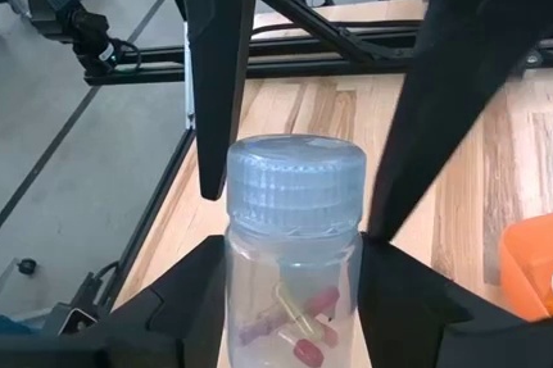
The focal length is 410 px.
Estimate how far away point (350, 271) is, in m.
0.093
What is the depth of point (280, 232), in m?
0.088
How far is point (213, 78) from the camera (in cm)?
9.5
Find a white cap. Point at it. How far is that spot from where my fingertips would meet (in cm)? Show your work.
Where the fingertips would meet: at (282, 252), depth: about 10.9 cm
White cap: at (294, 172), depth: about 8.5 cm
Forward = object depth - fingertip depth = 8.5 - 10.9 = -2.4 cm
Right of the fingertips: about 0.0 cm
Down from the fingertips: about -2.1 cm
Total distance = sqrt(forward^2 + right^2 + down^2) = sqrt((-2.4)^2 + 0.0^2 + (-2.1)^2) = 3.2 cm
